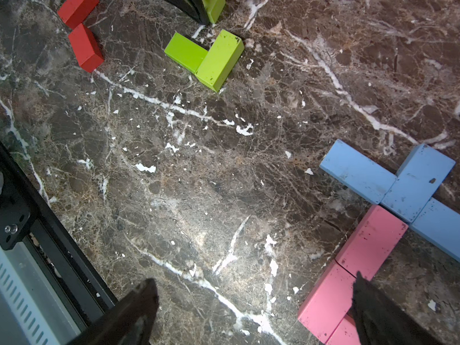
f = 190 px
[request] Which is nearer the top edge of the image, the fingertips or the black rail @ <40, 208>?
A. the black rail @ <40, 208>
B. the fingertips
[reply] A
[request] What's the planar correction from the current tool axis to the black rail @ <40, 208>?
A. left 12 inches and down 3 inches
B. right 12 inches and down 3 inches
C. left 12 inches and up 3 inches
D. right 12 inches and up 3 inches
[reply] A
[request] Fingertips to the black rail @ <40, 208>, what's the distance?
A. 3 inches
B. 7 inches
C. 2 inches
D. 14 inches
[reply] D
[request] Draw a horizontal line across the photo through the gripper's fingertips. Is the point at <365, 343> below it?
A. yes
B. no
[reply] A
